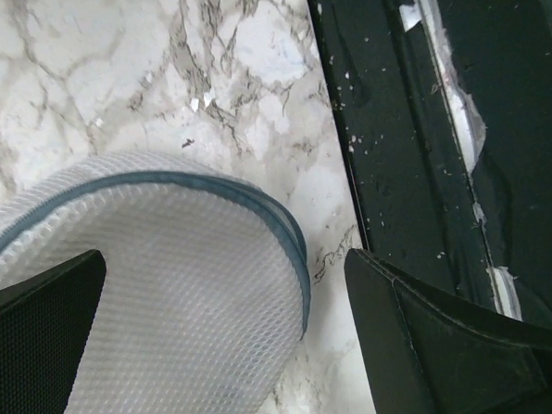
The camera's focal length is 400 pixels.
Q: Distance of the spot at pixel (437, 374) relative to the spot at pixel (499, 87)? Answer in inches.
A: 8.2 in
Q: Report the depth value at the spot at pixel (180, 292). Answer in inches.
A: 6.9 in
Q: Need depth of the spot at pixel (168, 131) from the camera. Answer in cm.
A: 25.7 cm
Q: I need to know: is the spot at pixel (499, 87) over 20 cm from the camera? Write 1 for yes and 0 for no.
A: 1
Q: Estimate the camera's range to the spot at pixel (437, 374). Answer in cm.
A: 8.5 cm
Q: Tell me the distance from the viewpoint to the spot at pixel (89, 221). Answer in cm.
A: 13.7 cm
